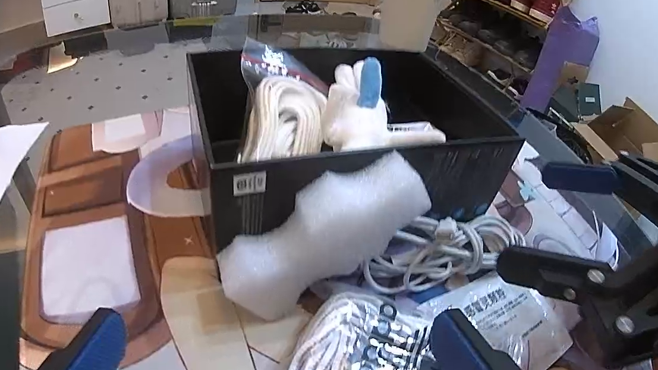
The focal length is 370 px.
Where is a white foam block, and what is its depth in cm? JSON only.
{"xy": [346, 219], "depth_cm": 13.7}
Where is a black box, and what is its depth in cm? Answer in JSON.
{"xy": [465, 171], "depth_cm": 17.6}
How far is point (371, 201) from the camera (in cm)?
13.9
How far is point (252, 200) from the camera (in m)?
0.148
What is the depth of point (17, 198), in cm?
21.1
